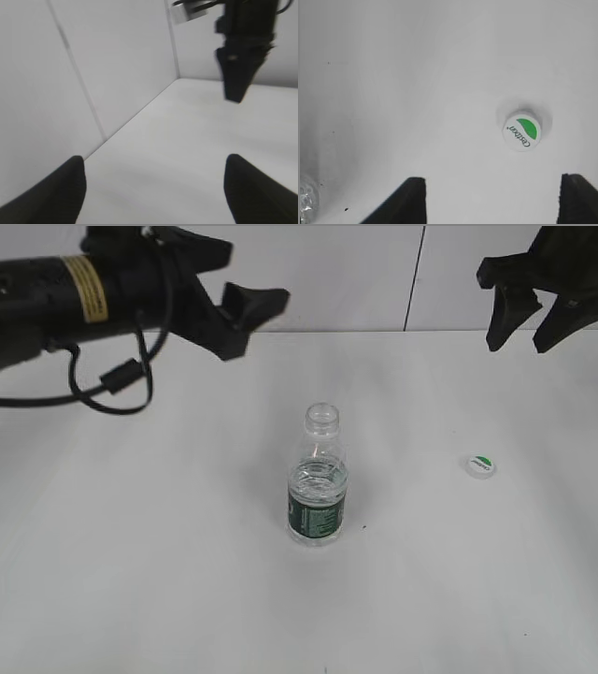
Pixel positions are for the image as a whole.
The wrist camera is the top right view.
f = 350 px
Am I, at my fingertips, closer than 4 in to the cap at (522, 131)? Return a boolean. False
